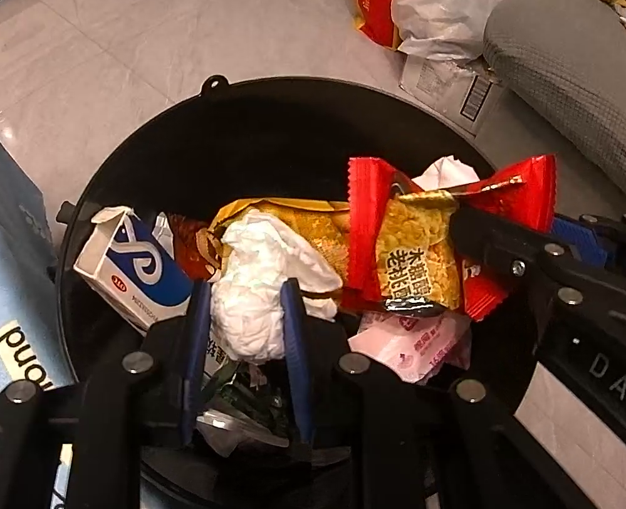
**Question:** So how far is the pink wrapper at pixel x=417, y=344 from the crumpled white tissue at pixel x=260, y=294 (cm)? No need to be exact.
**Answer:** 9 centimeters

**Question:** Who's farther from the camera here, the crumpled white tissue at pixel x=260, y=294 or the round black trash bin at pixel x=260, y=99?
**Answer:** The round black trash bin

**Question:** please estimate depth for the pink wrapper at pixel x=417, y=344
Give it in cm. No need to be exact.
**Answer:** 18 centimeters

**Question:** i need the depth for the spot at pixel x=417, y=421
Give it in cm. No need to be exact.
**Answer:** 7 centimeters

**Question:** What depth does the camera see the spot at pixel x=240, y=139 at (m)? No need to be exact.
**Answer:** 0.21 meters

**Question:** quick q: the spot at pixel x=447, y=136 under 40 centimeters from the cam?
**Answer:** Yes

